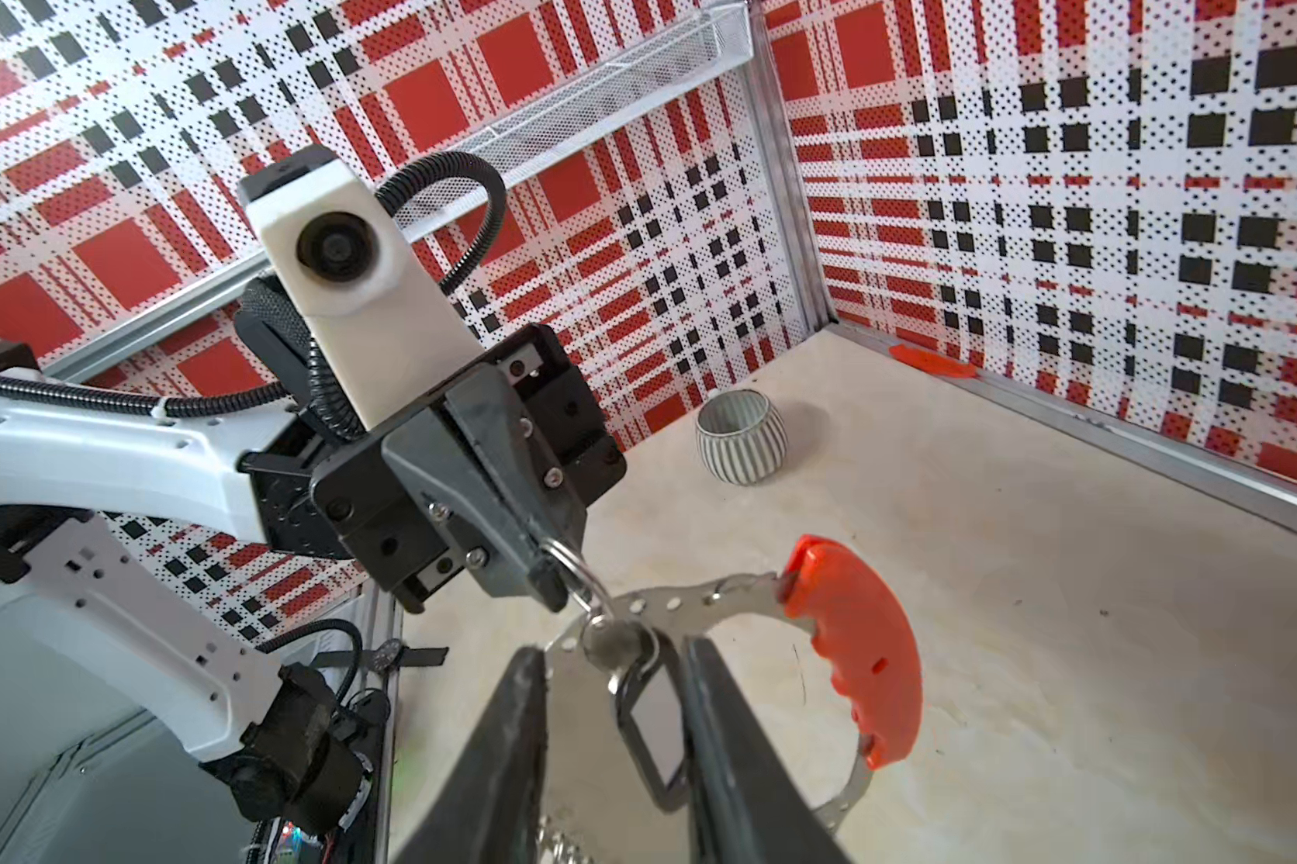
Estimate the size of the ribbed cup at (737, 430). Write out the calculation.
True size ≈ 10.9 cm
Edges: (719, 394), (761, 479)
Size in pixels = √((761 − 719)² + (479 − 394)²) = 95 px
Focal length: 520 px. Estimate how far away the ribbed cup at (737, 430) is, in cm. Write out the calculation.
Depth = focal length × true size / size in pixels = 520 × 10.9 / 95 = 59.7 cm
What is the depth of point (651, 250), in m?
0.75
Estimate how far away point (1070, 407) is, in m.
0.53
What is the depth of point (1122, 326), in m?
0.47
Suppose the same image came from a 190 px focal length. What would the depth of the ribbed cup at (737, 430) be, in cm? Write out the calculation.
Depth = focal length × true size / size in pixels = 190 × 10.9 / 95 = 21.8 cm
